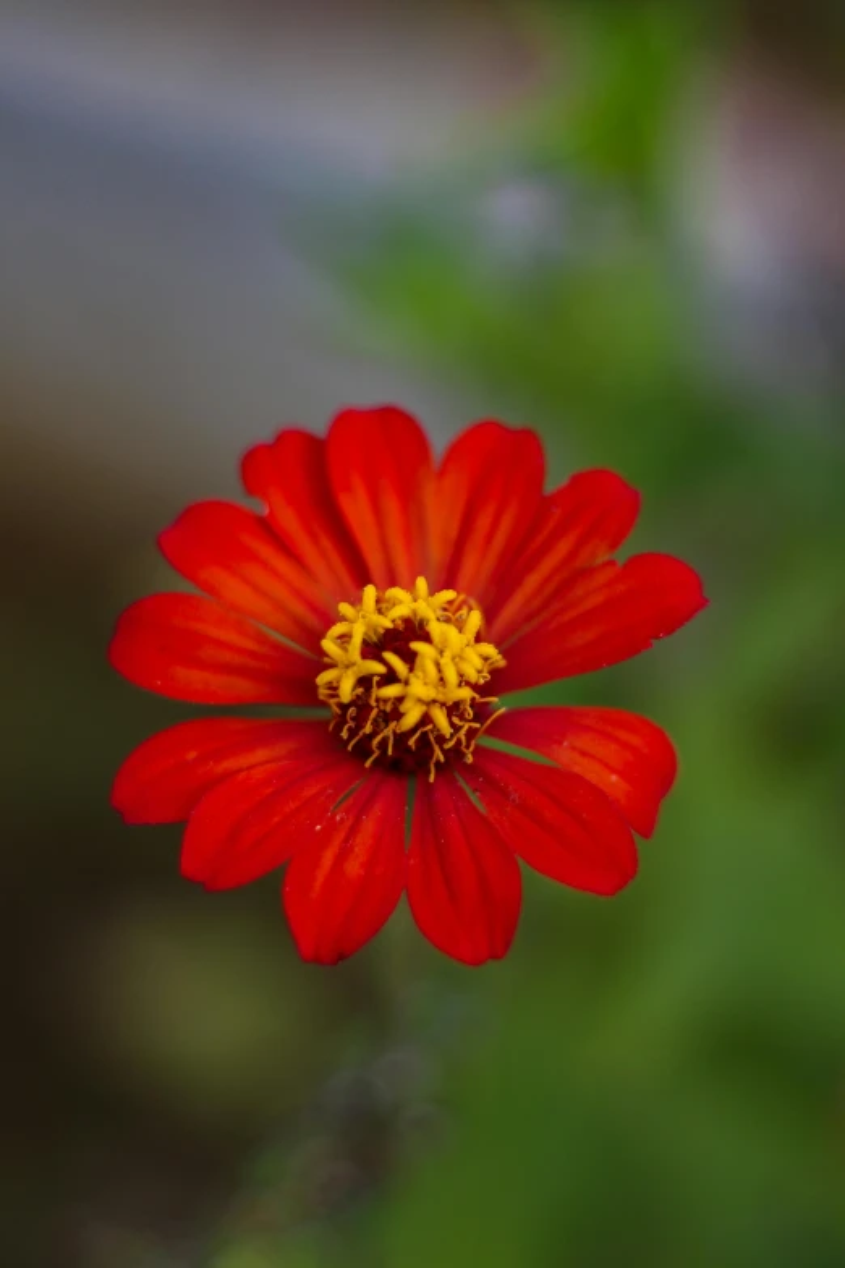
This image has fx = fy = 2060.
> will need to grip the red flower, how wide is it
Report lengths in millimeters.
49 mm.
> how wide the flower disc florets is (millimeters)?
15 mm.
> So how long's the red petal @ [201, 761] (millimeters)?
17 mm.
